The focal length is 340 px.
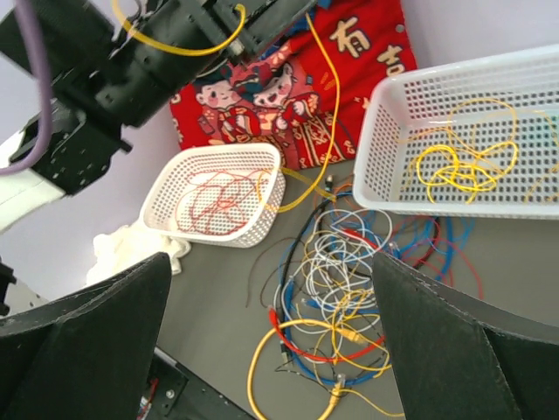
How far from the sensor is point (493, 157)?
55.9 centimetres

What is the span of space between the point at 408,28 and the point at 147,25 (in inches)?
22.97

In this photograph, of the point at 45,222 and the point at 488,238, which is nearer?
the point at 488,238

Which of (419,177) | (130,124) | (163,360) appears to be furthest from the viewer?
(163,360)

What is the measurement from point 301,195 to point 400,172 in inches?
8.19

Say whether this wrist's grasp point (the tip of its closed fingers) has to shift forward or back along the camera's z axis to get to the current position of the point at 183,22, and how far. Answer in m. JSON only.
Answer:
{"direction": "forward", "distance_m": 0.110}

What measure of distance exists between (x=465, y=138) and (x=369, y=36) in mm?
247

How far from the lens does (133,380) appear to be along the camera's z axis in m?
0.108

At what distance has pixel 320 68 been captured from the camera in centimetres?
63.2

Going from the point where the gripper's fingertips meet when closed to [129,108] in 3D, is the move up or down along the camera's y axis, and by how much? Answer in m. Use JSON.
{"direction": "up", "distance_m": 0.109}

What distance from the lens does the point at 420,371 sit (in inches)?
3.92

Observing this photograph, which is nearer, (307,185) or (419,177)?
(419,177)

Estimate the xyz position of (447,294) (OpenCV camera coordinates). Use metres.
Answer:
(0.048, 0.023, 0.096)

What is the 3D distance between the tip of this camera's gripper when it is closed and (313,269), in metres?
0.487

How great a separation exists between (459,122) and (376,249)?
28.1cm

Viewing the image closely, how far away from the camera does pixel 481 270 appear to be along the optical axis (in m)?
0.499

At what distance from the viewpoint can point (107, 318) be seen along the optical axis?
92 mm

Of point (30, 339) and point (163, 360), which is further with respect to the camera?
point (163, 360)

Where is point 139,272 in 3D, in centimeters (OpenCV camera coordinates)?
(-4.7, 2.0, 11.5)

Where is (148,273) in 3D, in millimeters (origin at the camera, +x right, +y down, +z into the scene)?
(-47, 21, 121)

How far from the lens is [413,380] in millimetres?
104

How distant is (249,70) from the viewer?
2.368ft

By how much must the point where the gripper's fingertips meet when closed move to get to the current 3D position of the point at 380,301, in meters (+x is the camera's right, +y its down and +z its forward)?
(0.044, 0.015, -0.012)

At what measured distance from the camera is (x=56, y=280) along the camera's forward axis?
790 millimetres

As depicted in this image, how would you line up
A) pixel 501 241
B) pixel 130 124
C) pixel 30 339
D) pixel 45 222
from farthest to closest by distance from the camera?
pixel 45 222
pixel 501 241
pixel 130 124
pixel 30 339

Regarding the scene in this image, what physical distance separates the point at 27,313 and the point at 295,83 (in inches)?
25.68

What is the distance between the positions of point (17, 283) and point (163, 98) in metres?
0.339
